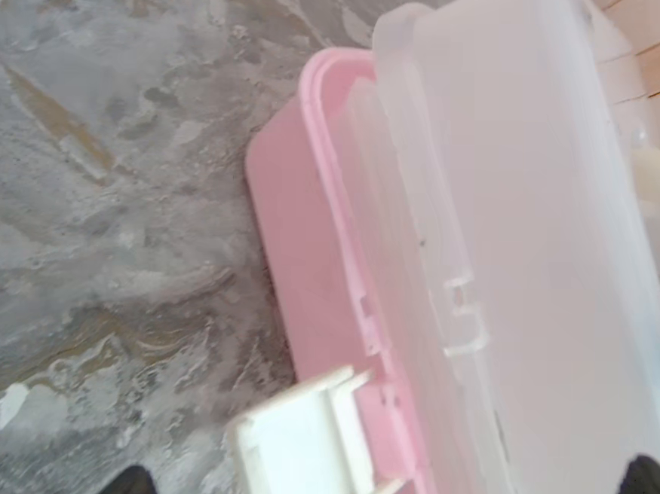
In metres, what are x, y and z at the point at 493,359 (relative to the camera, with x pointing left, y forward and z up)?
(-0.050, 0.152, -0.032)

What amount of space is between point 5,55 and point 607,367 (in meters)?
0.232

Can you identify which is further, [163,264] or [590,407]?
[163,264]

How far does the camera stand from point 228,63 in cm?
25.6

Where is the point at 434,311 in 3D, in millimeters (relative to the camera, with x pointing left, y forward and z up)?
(-33, 157, -19)

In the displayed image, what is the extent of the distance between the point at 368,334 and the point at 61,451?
4.32 inches

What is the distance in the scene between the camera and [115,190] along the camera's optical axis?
0.214 metres

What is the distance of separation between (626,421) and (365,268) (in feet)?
0.298

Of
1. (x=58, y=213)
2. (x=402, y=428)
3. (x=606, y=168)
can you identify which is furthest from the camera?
(x=58, y=213)

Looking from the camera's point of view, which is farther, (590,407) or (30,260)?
(30,260)

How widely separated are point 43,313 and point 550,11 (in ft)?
0.629

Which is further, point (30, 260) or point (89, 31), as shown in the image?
point (89, 31)

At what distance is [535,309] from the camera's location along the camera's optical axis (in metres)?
0.145

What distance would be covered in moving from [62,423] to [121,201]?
0.078 m

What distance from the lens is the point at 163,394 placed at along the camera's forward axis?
210 mm

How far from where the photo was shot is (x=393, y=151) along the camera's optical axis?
0.529ft

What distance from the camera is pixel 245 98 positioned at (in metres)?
0.258

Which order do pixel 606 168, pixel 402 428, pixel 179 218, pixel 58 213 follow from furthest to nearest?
pixel 179 218, pixel 58 213, pixel 402 428, pixel 606 168

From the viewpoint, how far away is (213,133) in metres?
0.244

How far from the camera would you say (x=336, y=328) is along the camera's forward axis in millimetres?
198

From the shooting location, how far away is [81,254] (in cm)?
20.4

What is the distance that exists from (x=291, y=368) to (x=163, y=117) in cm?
12.1

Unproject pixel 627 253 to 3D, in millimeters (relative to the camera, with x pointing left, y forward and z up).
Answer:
(-83, 134, -2)
